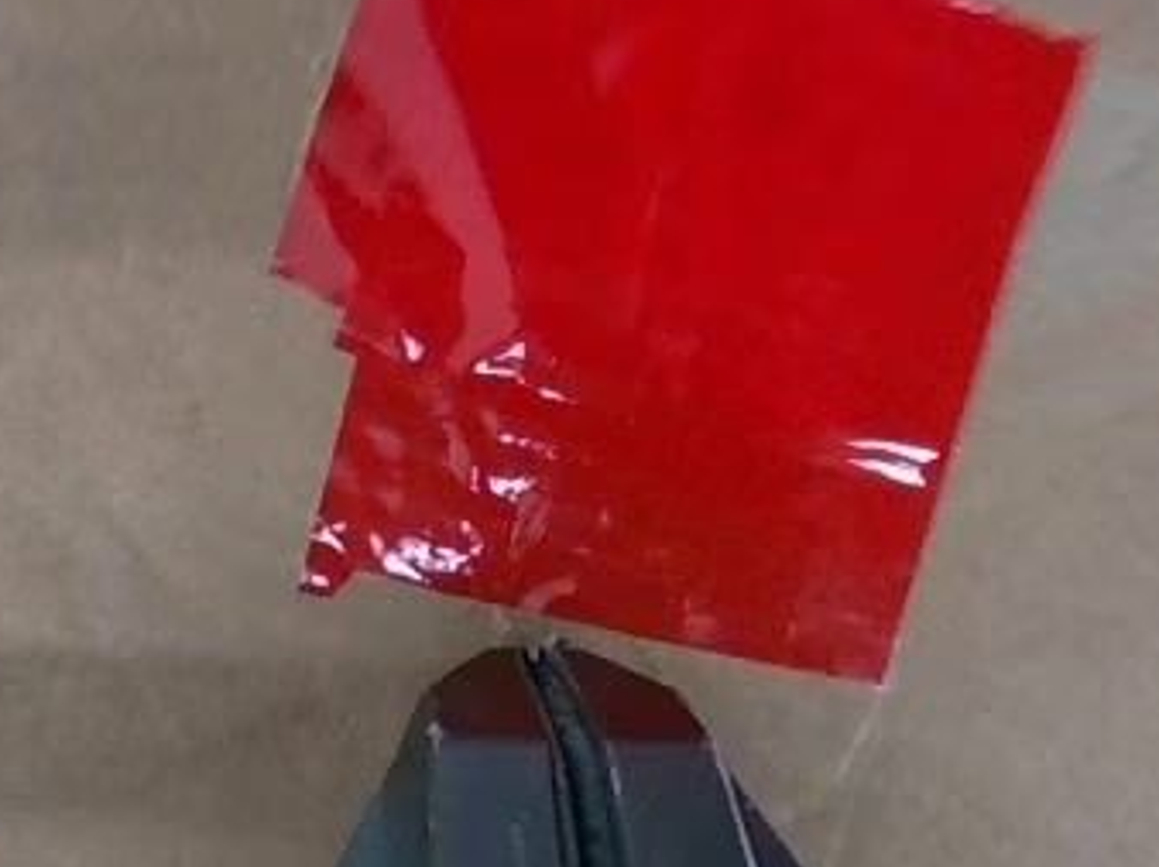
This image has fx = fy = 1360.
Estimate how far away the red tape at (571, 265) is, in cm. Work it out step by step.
Physical span: about 5.2 cm
Edges: (296, 175), (967, 396)
Apparent span = sqrt((967 - 296)^2 + (396 - 175)^2) = 706 px
Depth = focal length * physical span / apparent span = 1360 * 5.2 / 706 = 10.0 cm
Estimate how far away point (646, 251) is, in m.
0.097
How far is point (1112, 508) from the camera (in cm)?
10.0
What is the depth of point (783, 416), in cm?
9.9
